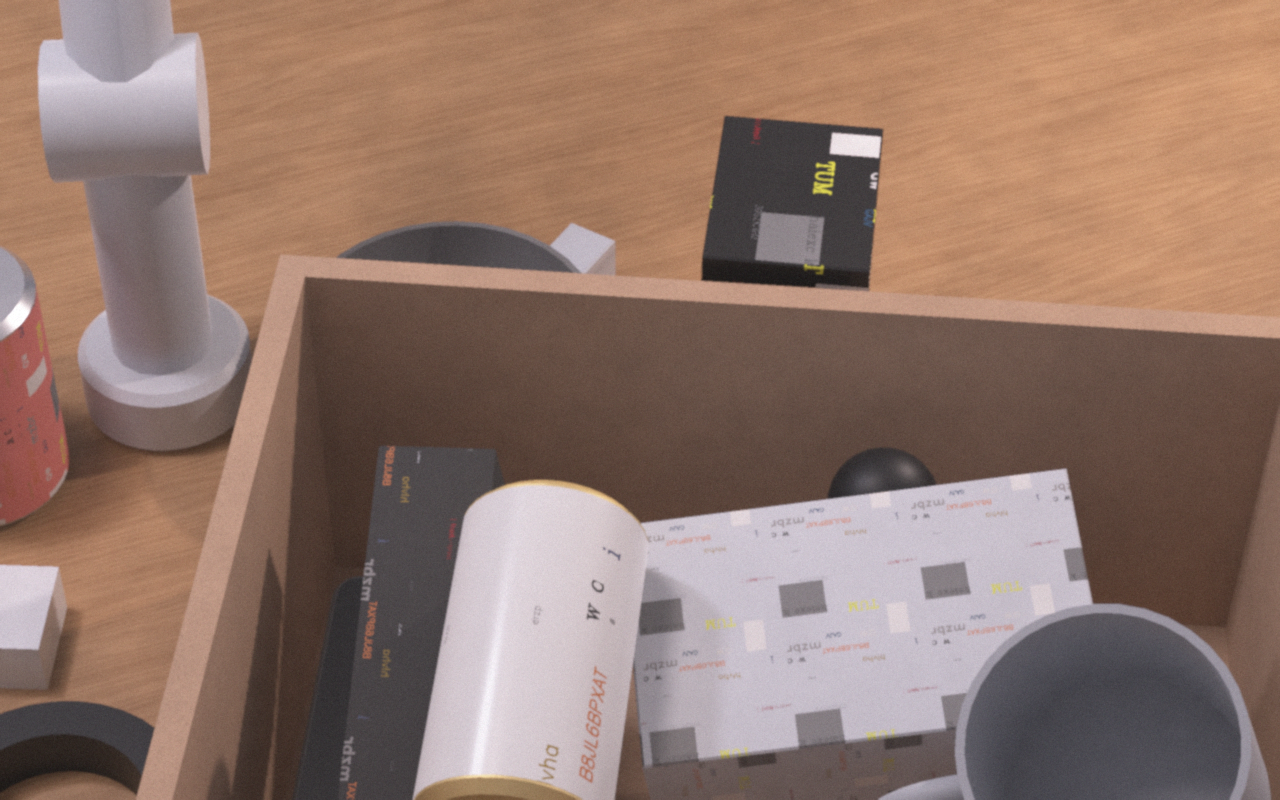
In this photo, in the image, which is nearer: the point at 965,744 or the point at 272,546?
the point at 965,744

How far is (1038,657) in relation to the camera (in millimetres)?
905

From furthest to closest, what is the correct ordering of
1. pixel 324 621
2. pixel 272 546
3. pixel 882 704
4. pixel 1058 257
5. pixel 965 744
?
pixel 1058 257 > pixel 324 621 > pixel 272 546 > pixel 882 704 > pixel 965 744

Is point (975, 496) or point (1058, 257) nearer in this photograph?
point (975, 496)

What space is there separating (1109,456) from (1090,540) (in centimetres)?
5.0

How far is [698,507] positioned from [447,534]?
0.522 feet

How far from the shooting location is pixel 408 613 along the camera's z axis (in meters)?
1.004

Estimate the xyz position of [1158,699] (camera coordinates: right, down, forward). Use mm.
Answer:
(175, 101, 941)

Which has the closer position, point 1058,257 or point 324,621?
point 324,621

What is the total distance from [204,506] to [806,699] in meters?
0.358

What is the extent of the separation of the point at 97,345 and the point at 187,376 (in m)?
0.046

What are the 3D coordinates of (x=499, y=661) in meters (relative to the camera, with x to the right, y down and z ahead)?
(-0.046, 0.086, 0.921)

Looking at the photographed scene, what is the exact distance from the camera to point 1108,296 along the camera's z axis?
1317mm

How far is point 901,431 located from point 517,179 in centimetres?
33.9

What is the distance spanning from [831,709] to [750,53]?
1.846 ft

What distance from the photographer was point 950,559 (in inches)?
38.93

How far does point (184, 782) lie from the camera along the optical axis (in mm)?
912

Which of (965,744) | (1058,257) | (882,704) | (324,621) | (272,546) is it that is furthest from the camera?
(1058,257)

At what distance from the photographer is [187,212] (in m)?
1.178

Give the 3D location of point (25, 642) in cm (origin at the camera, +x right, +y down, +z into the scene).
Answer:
(-24.9, 9.8, 112.9)

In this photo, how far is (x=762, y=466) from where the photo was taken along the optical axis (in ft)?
3.689

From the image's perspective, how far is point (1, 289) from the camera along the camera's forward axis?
45.42 inches

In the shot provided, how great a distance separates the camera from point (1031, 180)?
4.517 feet
